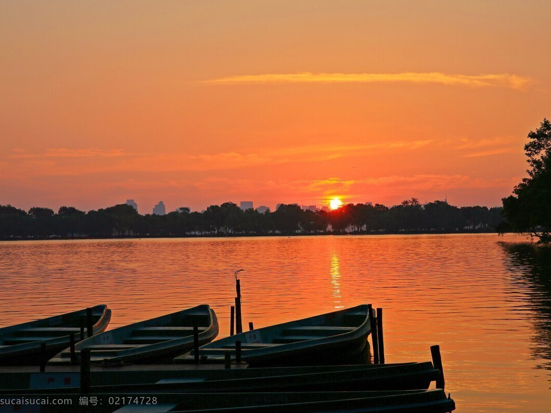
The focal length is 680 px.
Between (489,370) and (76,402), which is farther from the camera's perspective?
(489,370)

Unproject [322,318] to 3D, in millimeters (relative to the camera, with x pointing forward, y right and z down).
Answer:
(27526, 1891, 4505)

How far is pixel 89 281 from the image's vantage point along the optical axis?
6803 centimetres

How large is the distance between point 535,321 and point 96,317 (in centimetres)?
2161

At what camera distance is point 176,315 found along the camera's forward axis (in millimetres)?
28706

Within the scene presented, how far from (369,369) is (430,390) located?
2.79m

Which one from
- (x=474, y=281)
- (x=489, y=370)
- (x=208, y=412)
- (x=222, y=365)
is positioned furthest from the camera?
(x=474, y=281)

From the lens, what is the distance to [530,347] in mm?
27672

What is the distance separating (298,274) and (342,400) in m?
59.1

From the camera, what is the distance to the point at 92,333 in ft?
87.4

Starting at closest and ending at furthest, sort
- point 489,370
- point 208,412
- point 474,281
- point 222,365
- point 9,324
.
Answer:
1. point 208,412
2. point 222,365
3. point 489,370
4. point 9,324
5. point 474,281

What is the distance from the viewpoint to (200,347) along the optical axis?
73.9 ft

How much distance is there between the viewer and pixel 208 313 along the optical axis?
28.7 meters

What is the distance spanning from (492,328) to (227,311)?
1624cm

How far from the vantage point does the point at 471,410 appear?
1928 cm

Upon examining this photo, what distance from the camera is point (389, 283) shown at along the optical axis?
6068 centimetres

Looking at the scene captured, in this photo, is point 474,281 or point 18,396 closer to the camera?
point 18,396

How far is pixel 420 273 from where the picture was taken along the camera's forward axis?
71.0 metres

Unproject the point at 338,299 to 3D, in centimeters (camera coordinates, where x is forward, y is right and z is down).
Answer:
(4866, 448, 664)

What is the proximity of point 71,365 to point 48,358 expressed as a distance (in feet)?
10.3

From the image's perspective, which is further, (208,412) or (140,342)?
(140,342)

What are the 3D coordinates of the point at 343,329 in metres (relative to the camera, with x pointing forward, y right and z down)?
(25.96, 2.59, 4.68)

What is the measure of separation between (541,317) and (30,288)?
1675 inches
